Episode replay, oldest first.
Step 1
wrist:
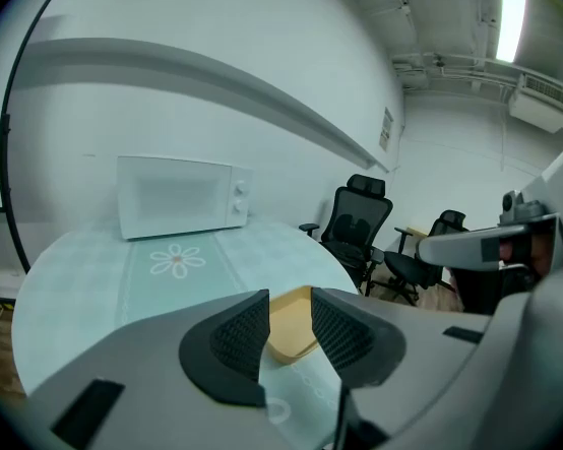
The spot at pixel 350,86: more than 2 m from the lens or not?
no
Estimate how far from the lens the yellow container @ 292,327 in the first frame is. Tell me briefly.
Roughly 0.27 m from the viewpoint.
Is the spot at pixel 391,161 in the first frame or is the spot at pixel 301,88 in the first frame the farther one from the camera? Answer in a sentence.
The spot at pixel 391,161 in the first frame is further away.
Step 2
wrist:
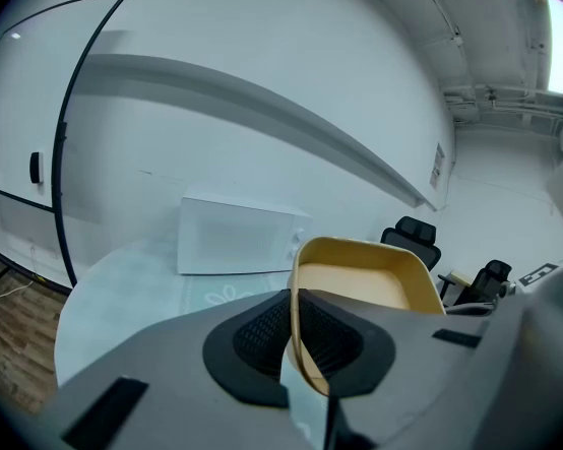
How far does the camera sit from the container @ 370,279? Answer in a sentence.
I'd say 0.15 m.
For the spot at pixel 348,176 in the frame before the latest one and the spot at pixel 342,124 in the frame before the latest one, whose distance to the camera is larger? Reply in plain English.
the spot at pixel 348,176 in the frame before the latest one
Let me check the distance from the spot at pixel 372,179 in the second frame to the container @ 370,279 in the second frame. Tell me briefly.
1.29 m or so.
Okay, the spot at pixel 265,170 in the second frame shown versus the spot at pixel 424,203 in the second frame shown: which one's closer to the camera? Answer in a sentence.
That would be the spot at pixel 265,170 in the second frame shown.
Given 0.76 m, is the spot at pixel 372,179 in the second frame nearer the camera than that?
no
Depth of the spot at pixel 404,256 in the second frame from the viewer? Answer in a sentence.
That's 0.15 m.
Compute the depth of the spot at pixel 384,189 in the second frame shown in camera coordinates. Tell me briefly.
Roughly 1.27 m.
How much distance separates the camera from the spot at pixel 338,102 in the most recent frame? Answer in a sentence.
I'd estimate 0.66 m.
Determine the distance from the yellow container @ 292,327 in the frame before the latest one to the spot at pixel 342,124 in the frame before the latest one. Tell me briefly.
roughly 1.43 m
